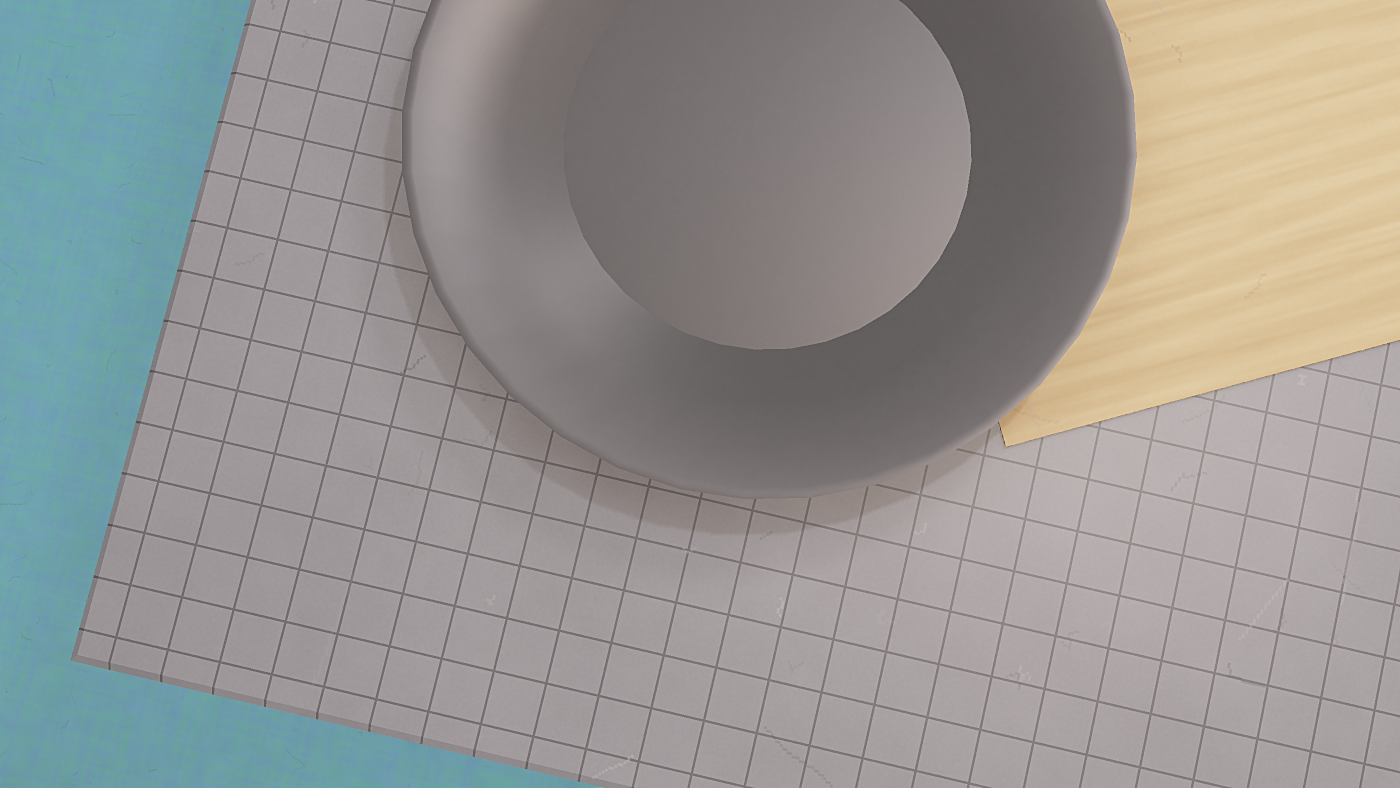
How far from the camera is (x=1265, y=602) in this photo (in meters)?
0.593

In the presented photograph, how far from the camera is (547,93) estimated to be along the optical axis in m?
0.607

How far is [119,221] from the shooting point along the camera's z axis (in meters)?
1.447

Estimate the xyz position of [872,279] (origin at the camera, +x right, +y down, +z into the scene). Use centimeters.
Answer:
(4.7, -3.1, 60.1)

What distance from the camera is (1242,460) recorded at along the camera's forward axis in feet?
1.965

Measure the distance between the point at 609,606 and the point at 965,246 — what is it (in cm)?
13.7

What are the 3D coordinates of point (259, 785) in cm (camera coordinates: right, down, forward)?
(-27.7, 24.6, 139.3)

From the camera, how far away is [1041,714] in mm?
589

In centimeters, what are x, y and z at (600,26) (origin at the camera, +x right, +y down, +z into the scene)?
(-2.7, -10.2, 61.2)

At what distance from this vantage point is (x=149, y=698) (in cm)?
140.1

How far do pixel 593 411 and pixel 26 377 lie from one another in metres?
0.941

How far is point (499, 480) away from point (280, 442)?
6.1 centimetres

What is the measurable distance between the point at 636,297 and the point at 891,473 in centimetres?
8.5

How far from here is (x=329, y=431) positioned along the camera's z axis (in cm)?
60.2

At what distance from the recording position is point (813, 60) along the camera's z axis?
61.1cm

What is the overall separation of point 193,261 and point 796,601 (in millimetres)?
190

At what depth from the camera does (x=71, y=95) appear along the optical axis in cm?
145.9
